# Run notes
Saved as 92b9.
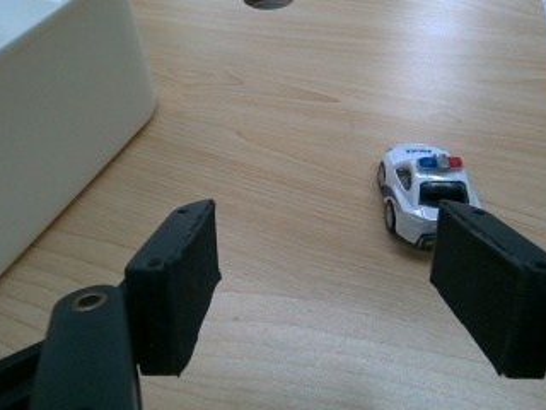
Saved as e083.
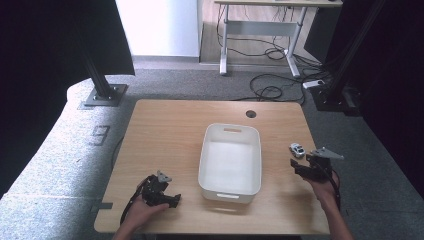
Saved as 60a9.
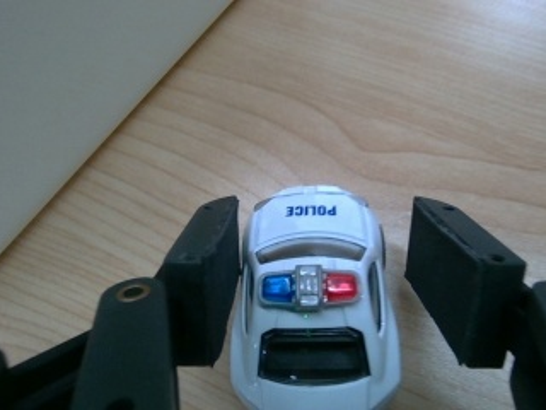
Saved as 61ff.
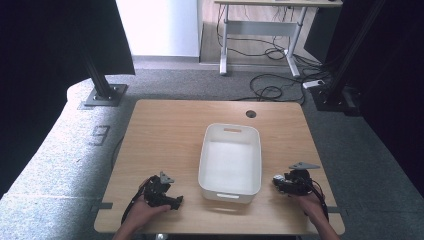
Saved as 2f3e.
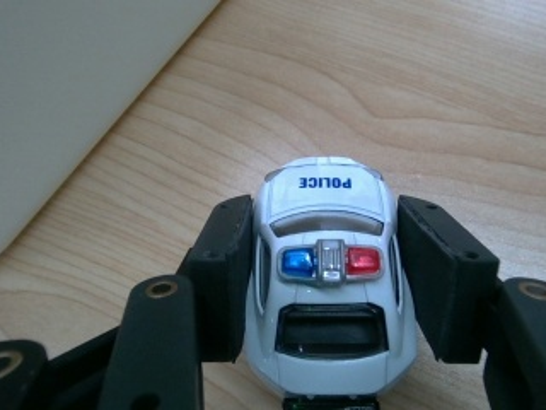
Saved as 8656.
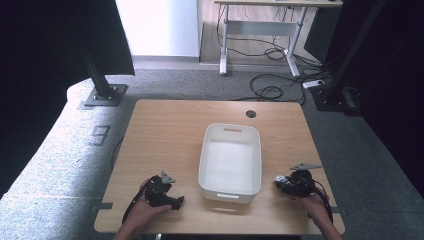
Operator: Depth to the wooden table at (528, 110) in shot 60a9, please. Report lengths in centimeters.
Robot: ~13.2 centimeters
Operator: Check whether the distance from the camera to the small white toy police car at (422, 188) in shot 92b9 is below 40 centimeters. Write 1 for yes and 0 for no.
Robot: 1
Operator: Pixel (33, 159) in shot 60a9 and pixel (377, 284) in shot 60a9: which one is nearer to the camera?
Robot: pixel (377, 284) in shot 60a9
